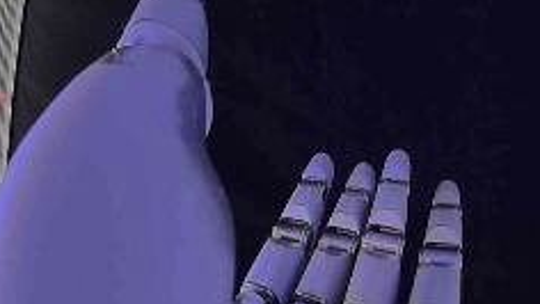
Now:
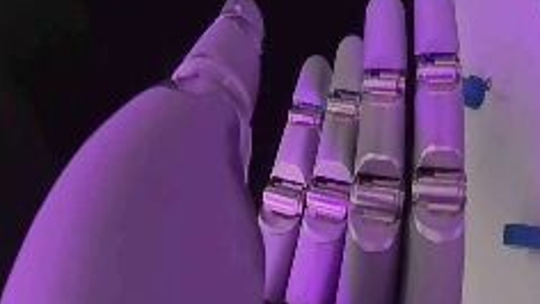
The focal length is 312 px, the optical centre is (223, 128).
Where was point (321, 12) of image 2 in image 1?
out of view
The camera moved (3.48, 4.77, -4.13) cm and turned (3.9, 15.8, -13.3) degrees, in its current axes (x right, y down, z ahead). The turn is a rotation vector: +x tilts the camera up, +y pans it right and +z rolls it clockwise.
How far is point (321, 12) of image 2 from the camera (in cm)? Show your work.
Match in image 1: out of view, so can't triangulate
Estimated depth ≈ 60.6 cm
